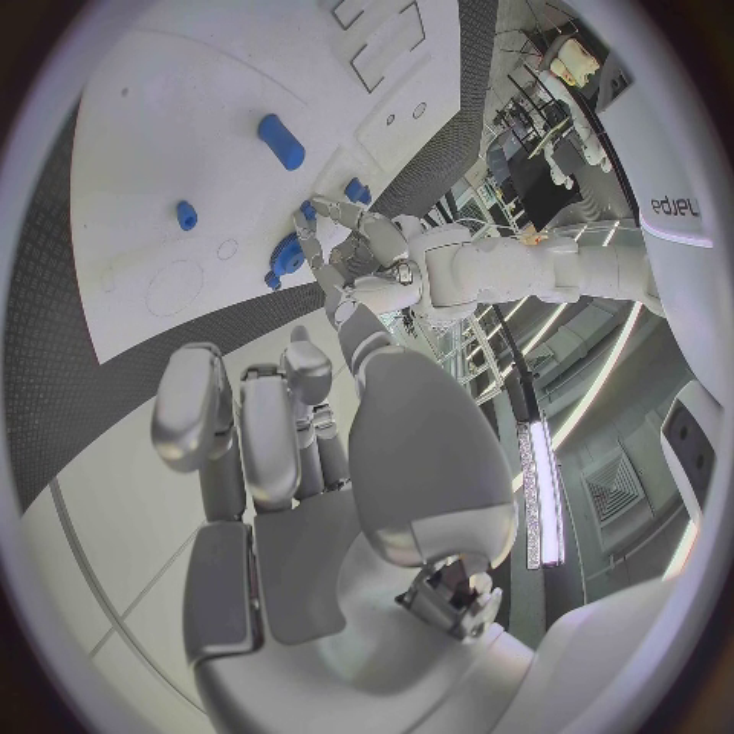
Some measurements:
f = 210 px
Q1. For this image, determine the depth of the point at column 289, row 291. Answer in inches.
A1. I'd say 15.1 inches.

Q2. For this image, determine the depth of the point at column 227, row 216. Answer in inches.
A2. I'd say 5.6 inches.

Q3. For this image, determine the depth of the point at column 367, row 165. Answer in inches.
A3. I'd say 8.8 inches.

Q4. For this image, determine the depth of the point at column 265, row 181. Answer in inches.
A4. I'd say 5.7 inches.

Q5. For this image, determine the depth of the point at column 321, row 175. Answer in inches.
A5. I'd say 7.5 inches.

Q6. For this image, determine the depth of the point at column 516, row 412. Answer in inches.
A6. I'd say 20.9 inches.

